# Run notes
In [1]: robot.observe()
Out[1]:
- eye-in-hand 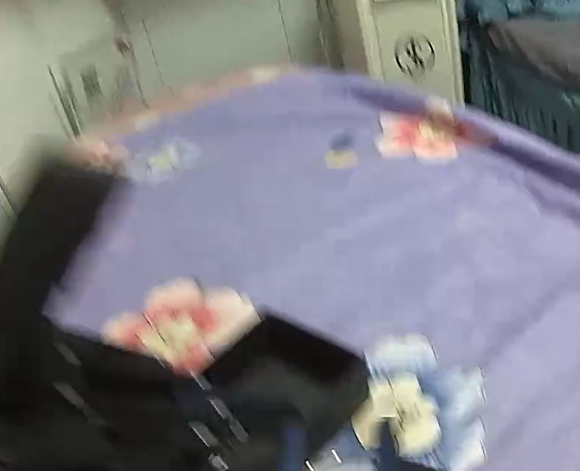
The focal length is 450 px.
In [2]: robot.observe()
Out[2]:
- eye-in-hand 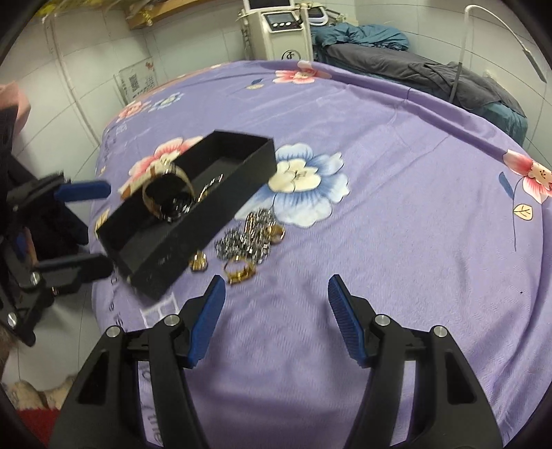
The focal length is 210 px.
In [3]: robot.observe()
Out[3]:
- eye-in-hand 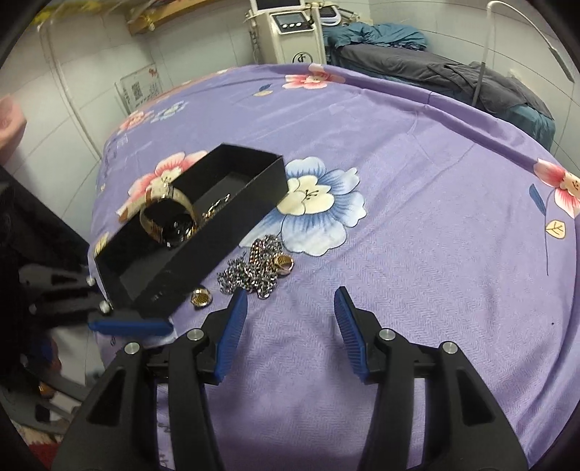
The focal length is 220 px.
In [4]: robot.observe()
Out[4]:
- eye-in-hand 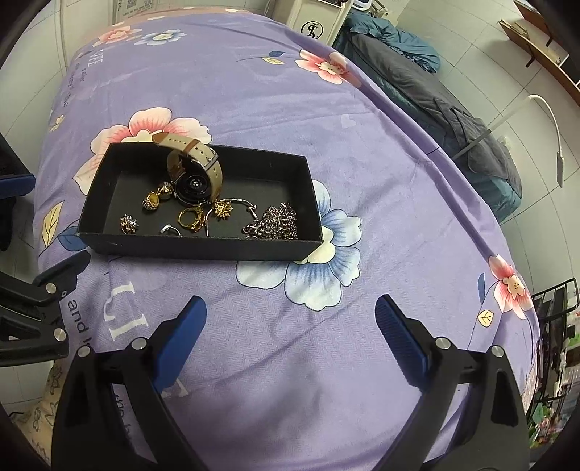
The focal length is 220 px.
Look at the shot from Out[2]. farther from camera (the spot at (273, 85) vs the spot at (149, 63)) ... the spot at (149, 63)
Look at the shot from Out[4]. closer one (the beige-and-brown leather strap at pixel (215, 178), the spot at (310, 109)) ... the beige-and-brown leather strap at pixel (215, 178)
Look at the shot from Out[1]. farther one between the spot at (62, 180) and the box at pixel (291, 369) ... the box at pixel (291, 369)
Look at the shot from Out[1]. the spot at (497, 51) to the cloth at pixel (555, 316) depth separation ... 116cm
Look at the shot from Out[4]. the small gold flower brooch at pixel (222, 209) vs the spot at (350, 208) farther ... the spot at (350, 208)
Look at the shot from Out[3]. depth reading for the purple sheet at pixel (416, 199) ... 19cm
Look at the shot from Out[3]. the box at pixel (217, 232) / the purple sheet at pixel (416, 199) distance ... 18cm
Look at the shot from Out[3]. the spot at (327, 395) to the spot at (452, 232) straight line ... 16cm
